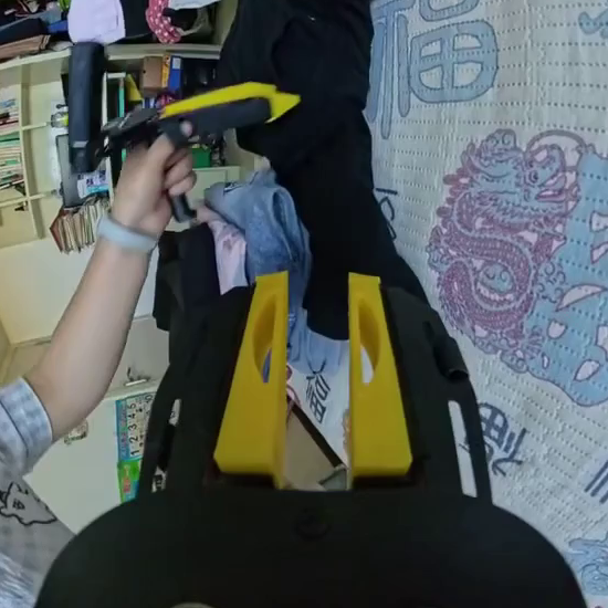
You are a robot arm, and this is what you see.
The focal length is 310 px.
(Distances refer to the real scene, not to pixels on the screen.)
spatial distance the spot at pixel (342,516) to the spot at pixel (202,551) ... 2.5 centimetres
depth separation the spot at pixel (149,504) to the spot at pixel (153,168) ... 17.2 centimetres
the spot at pixel (202,551) range from camera ... 4.3 centimetres
the spot at pixel (258,513) distance to camera ... 4.9 centimetres
